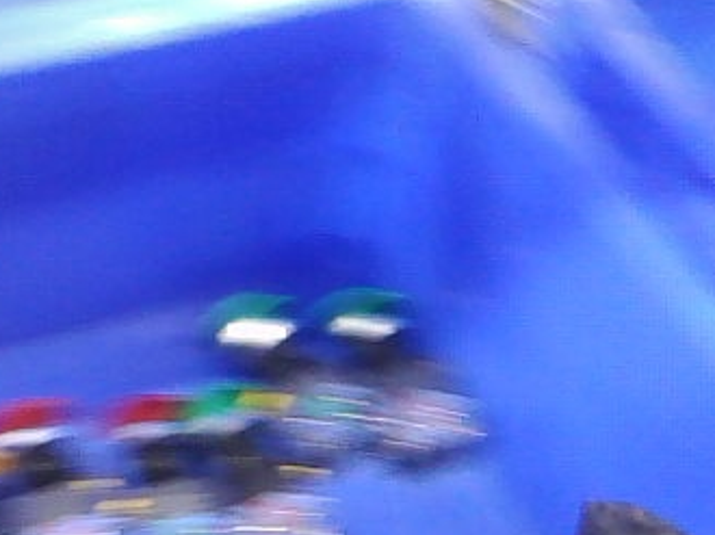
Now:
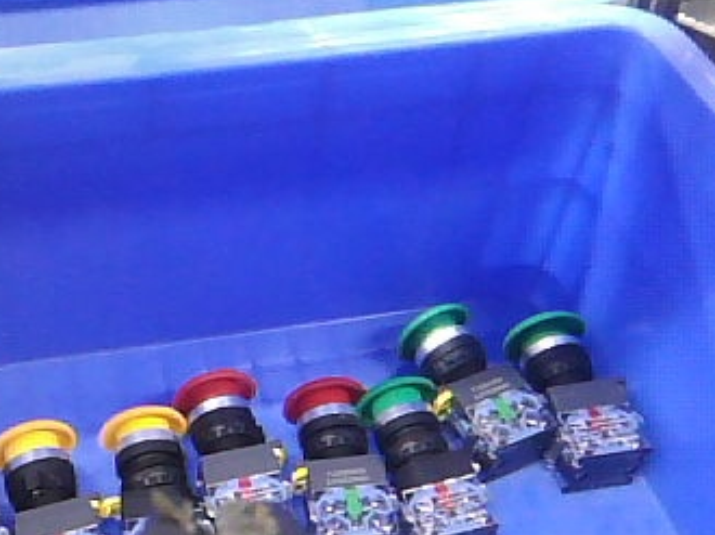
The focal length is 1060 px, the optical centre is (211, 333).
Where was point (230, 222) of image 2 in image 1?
[14, 234]
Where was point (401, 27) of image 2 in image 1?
[176, 6]
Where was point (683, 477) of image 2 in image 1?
[514, 454]
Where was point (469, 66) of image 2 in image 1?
[255, 43]
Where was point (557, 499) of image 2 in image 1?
[393, 487]
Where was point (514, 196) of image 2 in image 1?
[321, 168]
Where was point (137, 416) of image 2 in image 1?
out of view
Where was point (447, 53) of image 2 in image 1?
[230, 32]
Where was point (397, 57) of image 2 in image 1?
[175, 42]
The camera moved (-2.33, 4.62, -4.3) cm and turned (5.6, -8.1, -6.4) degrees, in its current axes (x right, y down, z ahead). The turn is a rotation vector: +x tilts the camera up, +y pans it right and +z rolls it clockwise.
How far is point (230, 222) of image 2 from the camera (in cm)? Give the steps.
In image 1: (14, 234)
Lens distortion: small
Corrected for the turn = (14, 234) rotated by (-5.6, 8.1, 6.4) degrees = (173, 326)
Disparity in y = 326 − 222 = 104 px
Pixels from centre = 326 − 333 = -7 px
Depth = (focal length × move down − pixels from centre × move ahead) ÷ disparity = (1060 × 4.62 − (-7) × (-4.3)) ÷ 104 = (4897.2 − 30.1) ÷ 104 = 4867.1 ÷ 104 = 46.8 cm
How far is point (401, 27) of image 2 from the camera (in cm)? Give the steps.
In image 1: (176, 6)
Lens distortion: small
Corrected for the turn = (176, 6) rotated by (-5.6, 8.1, 6.4) degrees = (356, 121)
Disparity in y = 121 − 27 = 94 px
Pixels from centre = 121 − 333 = -212 px
Depth = (focal length × move down − pixels from centre × move ahead) ÷ disparity = (1060 × 4.62 − (-212) × (-4.3)) ÷ 94 = (4897.2 − 911.6) ÷ 94 = 3985.6 ÷ 94 = 42.4 cm
